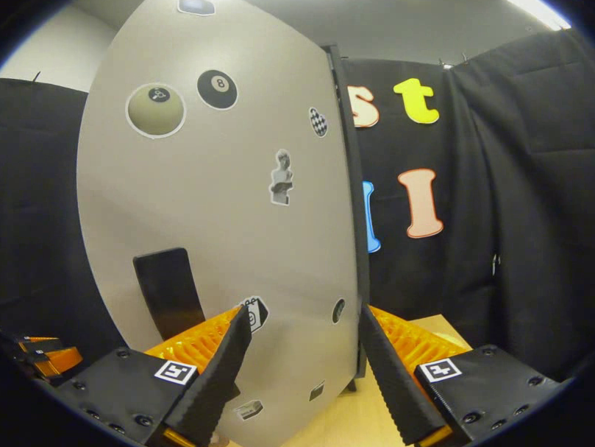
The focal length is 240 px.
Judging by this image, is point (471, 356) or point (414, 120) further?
point (414, 120)

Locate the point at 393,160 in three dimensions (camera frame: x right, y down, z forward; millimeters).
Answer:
(384, -282, 858)

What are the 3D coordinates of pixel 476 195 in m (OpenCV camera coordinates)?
(0.737, -0.122, 0.761)

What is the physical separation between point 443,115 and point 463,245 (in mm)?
670

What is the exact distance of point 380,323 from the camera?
12.0cm

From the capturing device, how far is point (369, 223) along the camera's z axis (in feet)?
2.825

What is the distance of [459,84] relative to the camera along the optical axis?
2.468ft

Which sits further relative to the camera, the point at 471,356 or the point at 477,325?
the point at 477,325

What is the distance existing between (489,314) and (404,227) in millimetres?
606

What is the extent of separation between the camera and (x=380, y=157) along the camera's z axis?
86.1 cm

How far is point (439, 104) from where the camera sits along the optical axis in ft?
2.699

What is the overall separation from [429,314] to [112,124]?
115.6cm

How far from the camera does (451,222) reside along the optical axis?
0.827 metres

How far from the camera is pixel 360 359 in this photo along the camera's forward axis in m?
0.459

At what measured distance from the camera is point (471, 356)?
0.064m

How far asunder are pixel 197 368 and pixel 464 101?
1.283 meters

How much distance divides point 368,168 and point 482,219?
1.779 ft

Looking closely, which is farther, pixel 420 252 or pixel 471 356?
pixel 420 252

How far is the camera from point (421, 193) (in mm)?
848

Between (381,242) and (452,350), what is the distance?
32.36 inches

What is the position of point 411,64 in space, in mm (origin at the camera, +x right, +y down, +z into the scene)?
(582, -917, 834)
